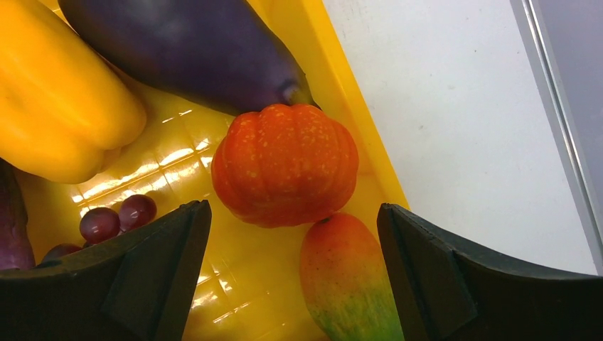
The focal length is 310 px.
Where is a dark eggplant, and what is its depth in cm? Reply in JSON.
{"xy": [15, 246], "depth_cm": 15.2}
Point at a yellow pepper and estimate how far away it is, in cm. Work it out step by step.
Location: (74, 116)
Endpoints: (73, 30), (73, 182)
Apparent span = 182 − 30 = 152 px
Actual span ≈ 7.4 cm
Depth = focal length × actual span ÷ apparent span = 310 × 7.4 ÷ 152 = 15.1 cm
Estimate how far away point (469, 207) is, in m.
0.264
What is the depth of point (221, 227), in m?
0.213
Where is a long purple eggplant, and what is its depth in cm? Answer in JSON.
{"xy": [198, 47], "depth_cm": 15.0}
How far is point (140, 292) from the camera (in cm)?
8.4
